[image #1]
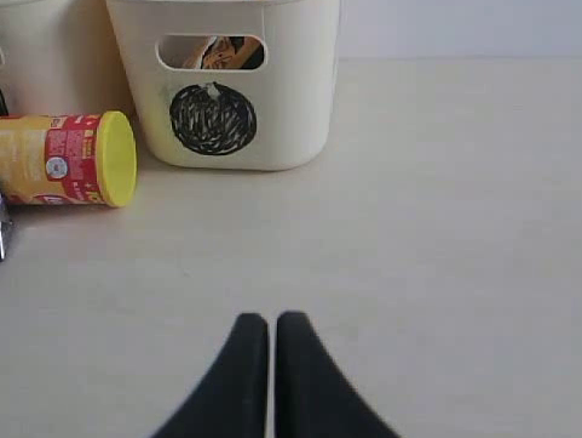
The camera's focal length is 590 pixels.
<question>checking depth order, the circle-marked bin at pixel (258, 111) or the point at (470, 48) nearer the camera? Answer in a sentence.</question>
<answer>The circle-marked bin at pixel (258, 111) is closer.</answer>
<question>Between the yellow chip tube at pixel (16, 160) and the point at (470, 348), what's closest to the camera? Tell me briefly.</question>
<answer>The point at (470, 348), I think.</answer>
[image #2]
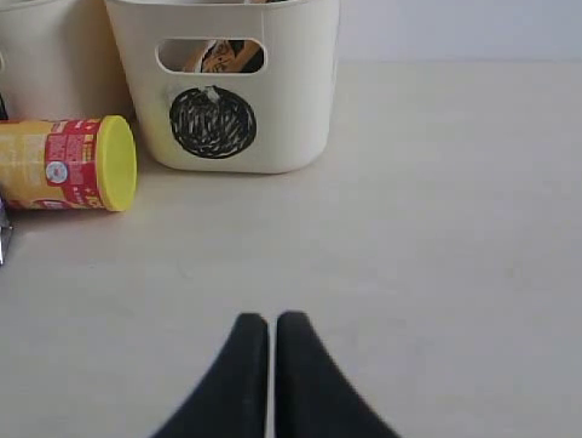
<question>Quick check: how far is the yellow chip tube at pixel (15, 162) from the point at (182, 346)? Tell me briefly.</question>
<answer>Roughly 18.6 cm.</answer>
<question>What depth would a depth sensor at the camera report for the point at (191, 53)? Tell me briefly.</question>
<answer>46.1 cm.</answer>
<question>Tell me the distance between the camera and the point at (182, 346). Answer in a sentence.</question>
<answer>I'd estimate 34.8 cm.</answer>
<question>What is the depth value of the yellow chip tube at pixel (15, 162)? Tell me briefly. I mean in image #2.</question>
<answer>Maybe 41.6 cm.</answer>
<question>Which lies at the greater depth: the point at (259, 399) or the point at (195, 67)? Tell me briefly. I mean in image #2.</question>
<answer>The point at (195, 67), I'd say.</answer>
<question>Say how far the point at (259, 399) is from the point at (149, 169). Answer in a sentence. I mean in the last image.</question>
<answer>The distance is about 43.7 cm.</answer>
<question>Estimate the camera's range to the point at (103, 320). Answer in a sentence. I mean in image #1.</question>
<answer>Its depth is about 36.4 cm.</answer>
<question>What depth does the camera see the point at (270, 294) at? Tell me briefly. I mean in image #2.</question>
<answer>Around 37.9 cm.</answer>
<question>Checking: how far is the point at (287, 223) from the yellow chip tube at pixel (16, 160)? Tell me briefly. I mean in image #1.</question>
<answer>About 19.6 cm apart.</answer>
